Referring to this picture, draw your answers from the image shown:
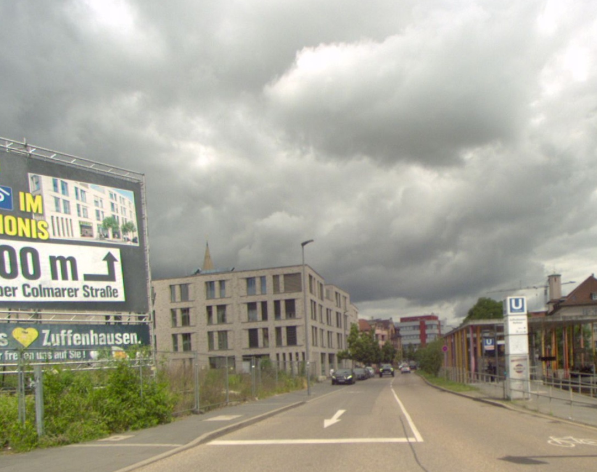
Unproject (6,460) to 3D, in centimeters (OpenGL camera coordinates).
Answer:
(-538, -416, -961)

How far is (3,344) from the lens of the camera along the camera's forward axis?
1377 centimetres

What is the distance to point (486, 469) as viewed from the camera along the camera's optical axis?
7.34 metres

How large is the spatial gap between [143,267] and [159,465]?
8.92 meters

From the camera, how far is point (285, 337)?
6420cm

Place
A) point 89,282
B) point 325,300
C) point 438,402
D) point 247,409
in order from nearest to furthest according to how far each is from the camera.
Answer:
point 89,282 < point 247,409 < point 438,402 < point 325,300

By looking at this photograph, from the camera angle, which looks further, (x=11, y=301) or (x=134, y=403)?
(x=11, y=301)

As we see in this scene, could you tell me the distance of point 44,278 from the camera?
14753 millimetres

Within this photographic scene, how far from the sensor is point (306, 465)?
8.04 m

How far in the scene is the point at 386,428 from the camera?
1228 cm

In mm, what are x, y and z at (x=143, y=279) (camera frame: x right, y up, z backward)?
(-4589, -1431, -16502)

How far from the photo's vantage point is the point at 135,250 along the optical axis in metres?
16.6

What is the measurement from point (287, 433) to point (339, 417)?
3.61 m

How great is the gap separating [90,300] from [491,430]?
11688 millimetres

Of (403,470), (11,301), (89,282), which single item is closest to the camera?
(403,470)

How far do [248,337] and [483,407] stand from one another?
50.1 meters

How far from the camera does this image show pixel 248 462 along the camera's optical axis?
8.48 m

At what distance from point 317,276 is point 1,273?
5635 cm

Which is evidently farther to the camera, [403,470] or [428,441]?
[428,441]

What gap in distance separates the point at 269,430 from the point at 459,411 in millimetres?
7979

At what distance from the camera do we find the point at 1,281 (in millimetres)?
14153

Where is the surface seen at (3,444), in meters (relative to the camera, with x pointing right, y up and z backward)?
(-5.60, -4.00, -10.00)

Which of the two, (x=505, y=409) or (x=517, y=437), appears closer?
(x=517, y=437)
